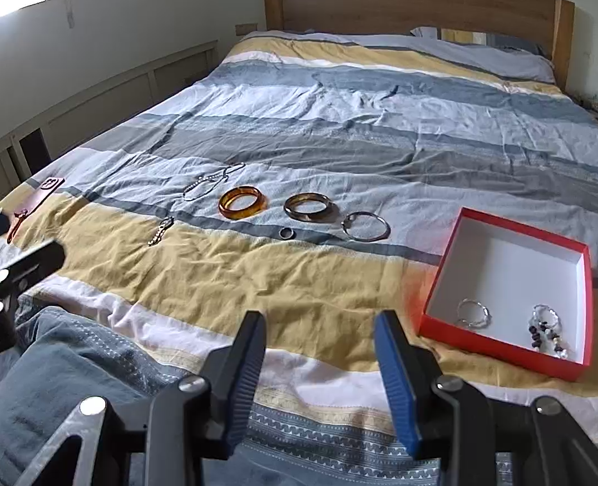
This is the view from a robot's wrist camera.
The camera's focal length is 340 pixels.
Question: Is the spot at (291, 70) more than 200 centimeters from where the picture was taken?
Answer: Nope

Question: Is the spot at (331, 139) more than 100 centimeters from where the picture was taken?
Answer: Nope

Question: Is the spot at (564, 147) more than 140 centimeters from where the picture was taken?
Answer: Nope

